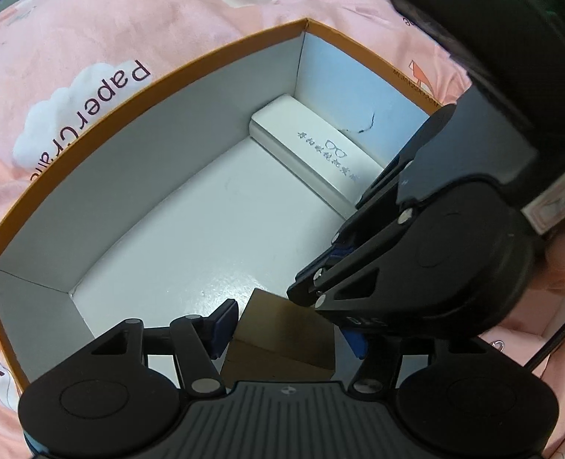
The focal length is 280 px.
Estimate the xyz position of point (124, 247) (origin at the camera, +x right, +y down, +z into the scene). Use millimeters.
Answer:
(-138, 15, 213)

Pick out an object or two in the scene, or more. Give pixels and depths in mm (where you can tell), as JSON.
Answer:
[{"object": "orange-rimmed box", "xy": [170, 140], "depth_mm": 183}, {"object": "brown cube", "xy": [282, 336]}, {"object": "white case", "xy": [316, 155], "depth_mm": 230}, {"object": "pink bedcover", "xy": [65, 59]}]

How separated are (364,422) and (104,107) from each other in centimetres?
28.7

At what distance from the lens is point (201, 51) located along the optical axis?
0.226m

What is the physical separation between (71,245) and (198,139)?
0.132 m

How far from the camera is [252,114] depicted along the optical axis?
0.780ft

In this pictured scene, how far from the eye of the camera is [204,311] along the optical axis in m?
0.206

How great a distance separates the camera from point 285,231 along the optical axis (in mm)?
233

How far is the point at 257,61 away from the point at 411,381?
0.218m

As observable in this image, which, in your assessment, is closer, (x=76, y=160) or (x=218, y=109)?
(x=76, y=160)

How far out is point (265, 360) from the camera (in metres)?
0.125

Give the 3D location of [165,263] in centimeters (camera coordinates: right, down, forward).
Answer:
(-9.7, 2.8, 21.4)

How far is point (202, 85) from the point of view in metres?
0.165

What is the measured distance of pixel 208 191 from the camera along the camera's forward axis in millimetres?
238

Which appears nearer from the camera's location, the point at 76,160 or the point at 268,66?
the point at 76,160

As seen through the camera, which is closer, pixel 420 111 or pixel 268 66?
pixel 420 111

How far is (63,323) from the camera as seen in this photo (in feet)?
0.510
